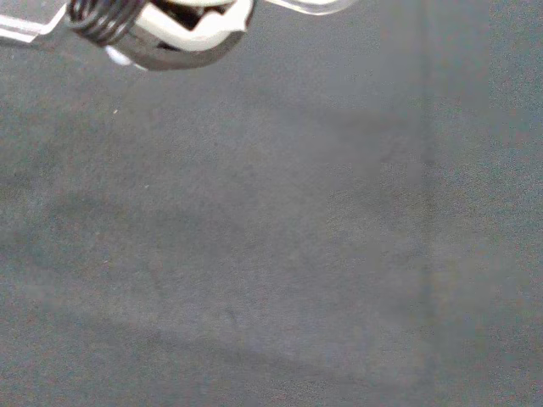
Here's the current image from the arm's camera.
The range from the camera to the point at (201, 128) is 11.2 in.
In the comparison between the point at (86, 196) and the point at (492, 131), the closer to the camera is the point at (86, 196).
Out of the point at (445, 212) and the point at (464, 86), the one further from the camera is the point at (464, 86).
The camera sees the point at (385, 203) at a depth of 10.8 in.
